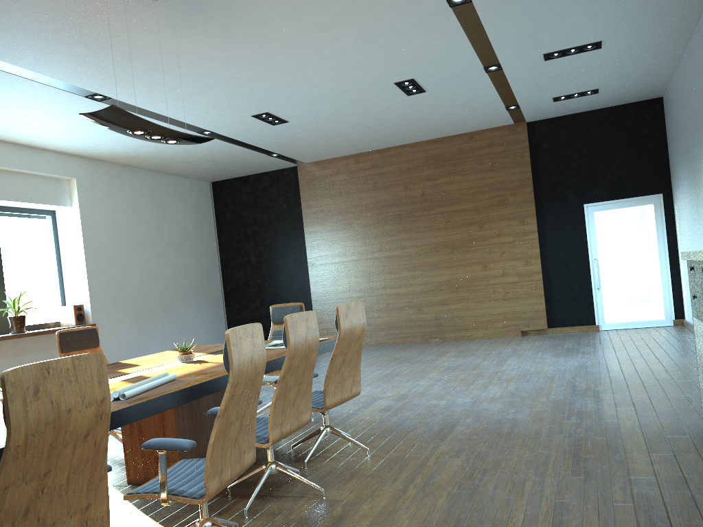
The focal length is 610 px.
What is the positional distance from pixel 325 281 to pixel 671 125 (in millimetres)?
6495

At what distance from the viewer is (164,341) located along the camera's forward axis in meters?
11.1

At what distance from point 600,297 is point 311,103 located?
584 centimetres

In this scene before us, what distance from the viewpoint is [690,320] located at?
30.5ft

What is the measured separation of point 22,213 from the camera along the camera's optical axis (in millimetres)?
9141

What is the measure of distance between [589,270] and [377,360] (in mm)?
4002

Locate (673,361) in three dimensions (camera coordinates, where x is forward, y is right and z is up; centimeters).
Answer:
(684, 362, -78)

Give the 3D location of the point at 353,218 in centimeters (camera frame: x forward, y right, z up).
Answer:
(1174, 5, 141)

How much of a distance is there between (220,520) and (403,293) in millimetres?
8644

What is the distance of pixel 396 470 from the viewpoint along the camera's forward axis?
4018mm

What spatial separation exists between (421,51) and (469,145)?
14.4ft

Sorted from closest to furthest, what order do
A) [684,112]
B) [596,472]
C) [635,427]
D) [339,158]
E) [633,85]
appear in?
[596,472]
[635,427]
[684,112]
[633,85]
[339,158]

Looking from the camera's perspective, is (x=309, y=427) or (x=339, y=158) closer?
(x=309, y=427)

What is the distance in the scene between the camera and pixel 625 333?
381 inches

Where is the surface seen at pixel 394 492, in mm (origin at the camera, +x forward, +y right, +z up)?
(3612, 255, -1193)

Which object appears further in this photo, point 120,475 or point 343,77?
point 343,77

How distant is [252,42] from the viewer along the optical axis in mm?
5962

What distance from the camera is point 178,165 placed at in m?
11.0

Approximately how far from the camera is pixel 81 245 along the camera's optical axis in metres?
9.56

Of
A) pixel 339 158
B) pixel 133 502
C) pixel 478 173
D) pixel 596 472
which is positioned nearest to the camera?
pixel 596 472

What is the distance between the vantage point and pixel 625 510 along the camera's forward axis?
118 inches

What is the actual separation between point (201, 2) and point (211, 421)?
11.2 feet

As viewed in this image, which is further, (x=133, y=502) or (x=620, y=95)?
(x=620, y=95)
